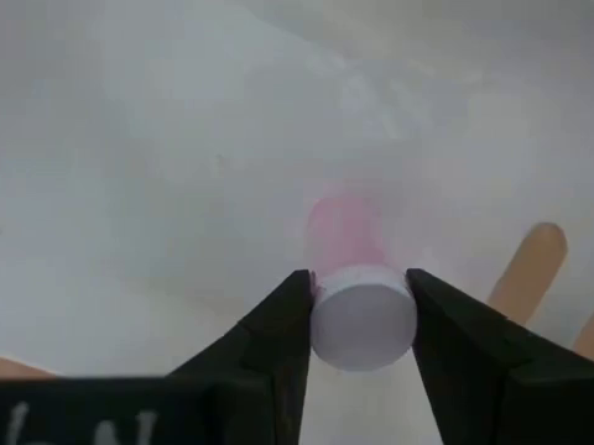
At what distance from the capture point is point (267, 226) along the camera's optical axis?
0.522 feet

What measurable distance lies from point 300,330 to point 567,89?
0.140 meters

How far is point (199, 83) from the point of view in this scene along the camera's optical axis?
0.146 metres

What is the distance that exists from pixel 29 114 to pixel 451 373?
0.532 ft

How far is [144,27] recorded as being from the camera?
0.464 feet

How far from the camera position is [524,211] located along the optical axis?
157 mm

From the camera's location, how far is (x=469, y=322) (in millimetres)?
74

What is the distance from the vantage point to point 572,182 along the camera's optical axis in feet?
0.508

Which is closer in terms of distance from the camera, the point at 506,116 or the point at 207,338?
the point at 506,116

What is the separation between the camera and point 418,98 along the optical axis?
0.146 metres

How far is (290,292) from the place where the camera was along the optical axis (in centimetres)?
9.3

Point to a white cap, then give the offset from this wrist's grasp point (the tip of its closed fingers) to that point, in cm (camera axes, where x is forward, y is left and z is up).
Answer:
[358, 318], offset (-1.7, 0.3, -0.3)

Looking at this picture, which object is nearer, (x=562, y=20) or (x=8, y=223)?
(x=562, y=20)

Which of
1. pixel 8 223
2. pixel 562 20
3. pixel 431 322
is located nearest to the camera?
pixel 431 322

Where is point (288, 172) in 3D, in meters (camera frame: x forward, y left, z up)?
(0.153, 0.003, 0.019)

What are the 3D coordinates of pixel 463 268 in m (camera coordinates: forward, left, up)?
(0.163, -0.070, -0.019)

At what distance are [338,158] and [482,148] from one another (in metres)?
0.056

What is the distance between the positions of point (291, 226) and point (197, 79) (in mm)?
64
